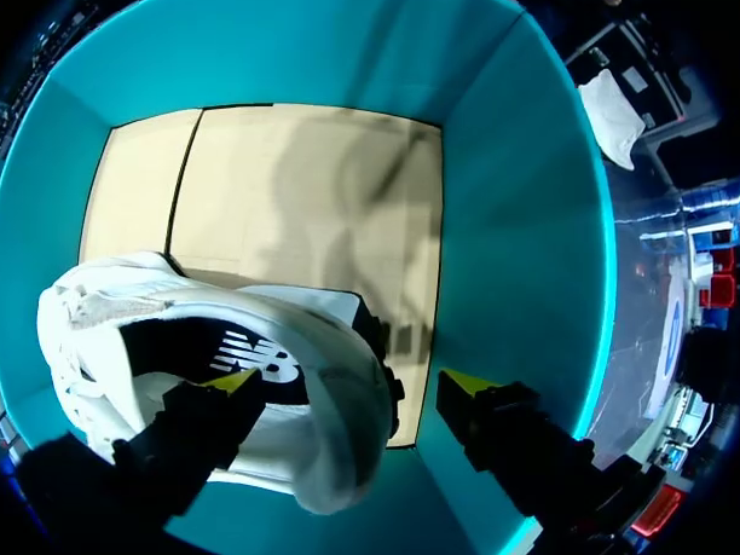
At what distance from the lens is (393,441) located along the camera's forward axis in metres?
0.179

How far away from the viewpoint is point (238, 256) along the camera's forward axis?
0.165 m

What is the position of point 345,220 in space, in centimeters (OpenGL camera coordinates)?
(-1.8, 4.0, -17.9)

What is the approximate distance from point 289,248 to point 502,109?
164mm

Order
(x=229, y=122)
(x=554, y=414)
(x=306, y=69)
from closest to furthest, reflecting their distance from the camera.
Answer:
(x=554, y=414)
(x=306, y=69)
(x=229, y=122)

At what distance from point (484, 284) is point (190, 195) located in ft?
0.714

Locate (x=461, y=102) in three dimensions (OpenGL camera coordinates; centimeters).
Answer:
(7.1, 13.5, -15.4)

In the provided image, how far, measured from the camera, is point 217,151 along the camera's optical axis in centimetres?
16.3

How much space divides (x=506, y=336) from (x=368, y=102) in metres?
0.191

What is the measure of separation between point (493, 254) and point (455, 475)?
0.134m

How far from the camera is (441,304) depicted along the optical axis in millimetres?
179

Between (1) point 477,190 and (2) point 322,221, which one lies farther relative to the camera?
(2) point 322,221

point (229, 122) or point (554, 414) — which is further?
point (229, 122)

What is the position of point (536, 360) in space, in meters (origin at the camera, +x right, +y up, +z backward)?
(0.067, -0.033, -0.083)

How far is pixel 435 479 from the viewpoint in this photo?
0.135 m

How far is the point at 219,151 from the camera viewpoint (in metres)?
0.163

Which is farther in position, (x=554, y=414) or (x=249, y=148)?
(x=249, y=148)

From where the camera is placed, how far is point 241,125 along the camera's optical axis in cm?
16.6

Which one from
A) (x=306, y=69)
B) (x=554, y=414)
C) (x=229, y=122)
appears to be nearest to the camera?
(x=554, y=414)

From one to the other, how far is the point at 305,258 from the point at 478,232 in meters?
0.114

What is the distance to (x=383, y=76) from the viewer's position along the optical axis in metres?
0.141

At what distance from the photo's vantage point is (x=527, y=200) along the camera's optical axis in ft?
0.317

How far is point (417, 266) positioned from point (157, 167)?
24.1 cm
